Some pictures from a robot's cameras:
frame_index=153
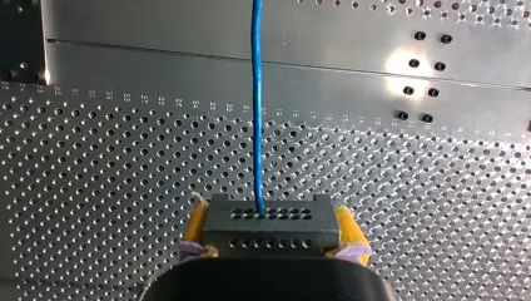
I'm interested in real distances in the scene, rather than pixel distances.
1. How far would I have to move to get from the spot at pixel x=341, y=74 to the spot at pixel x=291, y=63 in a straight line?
0.060 metres
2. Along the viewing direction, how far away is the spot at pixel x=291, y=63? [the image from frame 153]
0.432 metres
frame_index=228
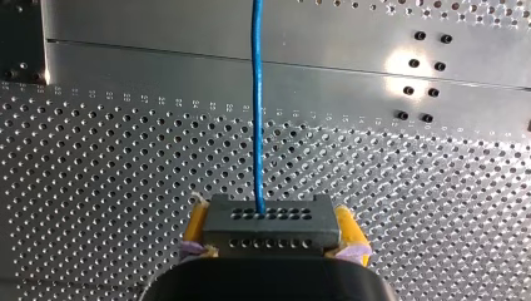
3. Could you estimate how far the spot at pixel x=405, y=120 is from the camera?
0.454 metres
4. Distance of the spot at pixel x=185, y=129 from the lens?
0.455 metres
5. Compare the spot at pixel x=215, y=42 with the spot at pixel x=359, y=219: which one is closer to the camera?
the spot at pixel x=215, y=42
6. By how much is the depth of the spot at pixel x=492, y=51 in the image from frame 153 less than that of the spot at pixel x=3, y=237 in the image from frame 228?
0.067 metres
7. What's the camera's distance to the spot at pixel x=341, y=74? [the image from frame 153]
0.436 metres
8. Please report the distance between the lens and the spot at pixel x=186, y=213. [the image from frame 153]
0.489 metres
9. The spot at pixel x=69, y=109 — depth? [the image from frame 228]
0.446 metres
